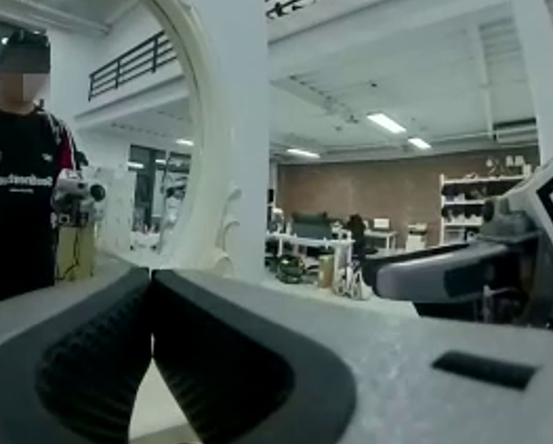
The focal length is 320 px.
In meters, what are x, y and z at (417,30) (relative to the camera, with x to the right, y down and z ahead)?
(1.193, -1.346, 2.272)

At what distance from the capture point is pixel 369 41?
7.947 feet

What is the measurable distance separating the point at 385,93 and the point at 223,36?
13.530 feet

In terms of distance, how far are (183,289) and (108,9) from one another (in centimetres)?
51.5

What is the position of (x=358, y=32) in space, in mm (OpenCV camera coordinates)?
(768, -1455, 2419)

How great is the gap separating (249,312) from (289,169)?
20.325 ft

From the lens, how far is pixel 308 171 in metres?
6.304

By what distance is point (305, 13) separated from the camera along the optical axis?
2556 millimetres

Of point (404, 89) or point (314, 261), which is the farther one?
point (314, 261)

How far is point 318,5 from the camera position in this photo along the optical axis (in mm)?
2476

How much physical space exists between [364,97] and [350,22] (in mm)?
1994

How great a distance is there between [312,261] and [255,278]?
526.3 cm

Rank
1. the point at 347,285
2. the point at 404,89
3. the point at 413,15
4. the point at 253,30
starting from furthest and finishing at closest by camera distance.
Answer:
1. the point at 347,285
2. the point at 404,89
3. the point at 413,15
4. the point at 253,30

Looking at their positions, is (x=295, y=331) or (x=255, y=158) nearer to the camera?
(x=295, y=331)

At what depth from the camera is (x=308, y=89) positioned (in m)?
3.872

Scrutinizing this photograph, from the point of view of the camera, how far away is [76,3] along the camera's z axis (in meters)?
0.339

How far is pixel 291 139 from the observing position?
17.895 feet

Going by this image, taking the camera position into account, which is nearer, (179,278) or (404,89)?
(179,278)

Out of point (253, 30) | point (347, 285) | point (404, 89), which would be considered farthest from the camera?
point (347, 285)

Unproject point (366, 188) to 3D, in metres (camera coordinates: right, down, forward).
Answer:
(1.772, -0.604, 6.646)

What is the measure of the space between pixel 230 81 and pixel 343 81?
11.529ft

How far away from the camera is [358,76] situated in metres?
3.596

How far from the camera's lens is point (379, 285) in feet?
0.836
